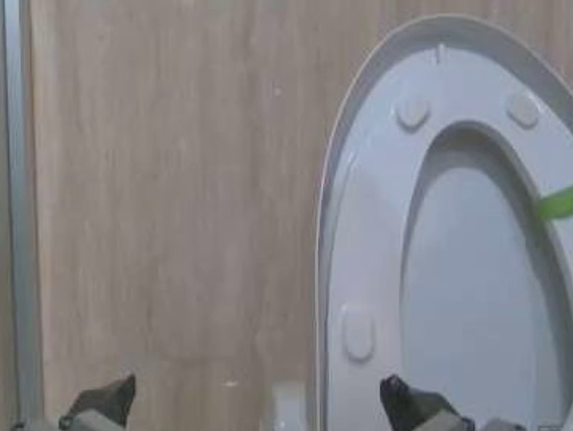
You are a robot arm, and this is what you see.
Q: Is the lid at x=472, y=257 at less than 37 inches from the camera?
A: yes
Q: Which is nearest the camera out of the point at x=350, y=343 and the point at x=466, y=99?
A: the point at x=350, y=343
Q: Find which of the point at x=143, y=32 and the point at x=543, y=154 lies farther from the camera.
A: the point at x=143, y=32
